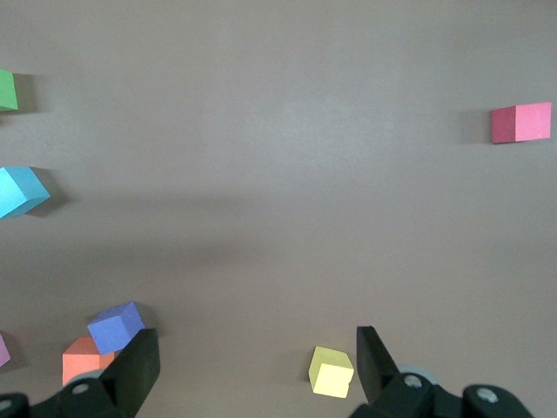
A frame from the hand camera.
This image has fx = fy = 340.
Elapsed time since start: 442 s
Input: From the camera's point of view, is the point at <380, 322> more than 1.4m away?
Output: No.
Input: Guess how far the yellow block at pixel <331, 372> is from the lens. Report lengths in metres. Digits only.
Output: 0.597
Input: Where along the depth axis is the point at <536, 213>, counting from the camera? Report lengths in metres. Digits only.
Output: 0.636
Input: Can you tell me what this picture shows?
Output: Several colourful blocks are scattered on a plain grey surface, with the dark jaws of a gripper at the bottom edge.
Input: At what distance from the camera does the point at <81, 165> appear? Report lengths in metres. Digits only.
Output: 0.575
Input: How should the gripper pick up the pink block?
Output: Close the jaws gently on two opposite sides of it and lift it straight up.
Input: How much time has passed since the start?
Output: 442 seconds have passed since the start.
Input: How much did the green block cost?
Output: Can't tell from the photo.
